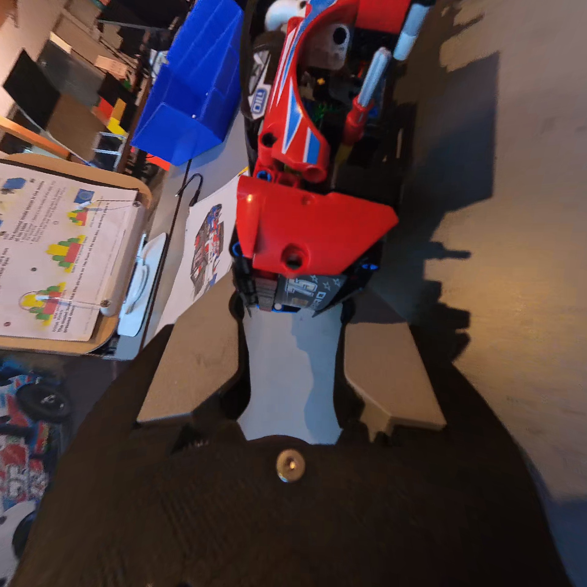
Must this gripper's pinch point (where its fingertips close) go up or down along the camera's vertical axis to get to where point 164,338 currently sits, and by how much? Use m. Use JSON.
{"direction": "down", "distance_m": 0.031}

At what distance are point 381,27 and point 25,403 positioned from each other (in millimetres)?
430

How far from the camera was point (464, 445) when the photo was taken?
5.7cm

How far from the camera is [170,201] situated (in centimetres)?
58.5

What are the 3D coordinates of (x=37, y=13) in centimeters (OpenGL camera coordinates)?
(-464.5, 508.3, -447.3)

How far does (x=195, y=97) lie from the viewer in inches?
24.62

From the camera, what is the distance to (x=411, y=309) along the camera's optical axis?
0.142m

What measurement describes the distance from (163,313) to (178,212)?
9.54 inches

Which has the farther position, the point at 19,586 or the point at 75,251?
the point at 75,251

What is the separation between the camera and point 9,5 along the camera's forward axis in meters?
4.212

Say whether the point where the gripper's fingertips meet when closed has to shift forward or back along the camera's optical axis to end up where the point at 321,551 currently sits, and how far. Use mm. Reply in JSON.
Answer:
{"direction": "back", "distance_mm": 113}

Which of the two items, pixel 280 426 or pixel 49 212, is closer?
pixel 280 426

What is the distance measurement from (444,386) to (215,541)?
0.064m

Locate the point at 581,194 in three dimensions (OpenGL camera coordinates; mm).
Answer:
(125, 43, -106)

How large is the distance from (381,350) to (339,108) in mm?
90

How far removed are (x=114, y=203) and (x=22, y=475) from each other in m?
0.403

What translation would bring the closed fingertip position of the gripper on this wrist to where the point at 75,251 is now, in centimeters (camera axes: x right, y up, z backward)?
(-35.7, 5.4, -25.1)

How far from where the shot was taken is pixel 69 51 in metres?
4.835

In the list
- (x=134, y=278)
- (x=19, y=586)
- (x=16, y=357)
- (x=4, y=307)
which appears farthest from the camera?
(x=134, y=278)

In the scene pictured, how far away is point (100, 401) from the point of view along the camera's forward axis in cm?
6.6

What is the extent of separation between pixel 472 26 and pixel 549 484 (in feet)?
0.856

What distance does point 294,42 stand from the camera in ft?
0.276

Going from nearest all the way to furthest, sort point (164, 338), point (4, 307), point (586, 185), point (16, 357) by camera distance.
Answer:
point (164, 338) → point (586, 185) → point (16, 357) → point (4, 307)

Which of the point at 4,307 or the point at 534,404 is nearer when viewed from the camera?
the point at 534,404

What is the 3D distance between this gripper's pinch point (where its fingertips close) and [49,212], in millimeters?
497

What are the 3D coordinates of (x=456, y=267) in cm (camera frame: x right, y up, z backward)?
(8.7, 1.4, -13.2)

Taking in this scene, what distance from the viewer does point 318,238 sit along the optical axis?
70 millimetres
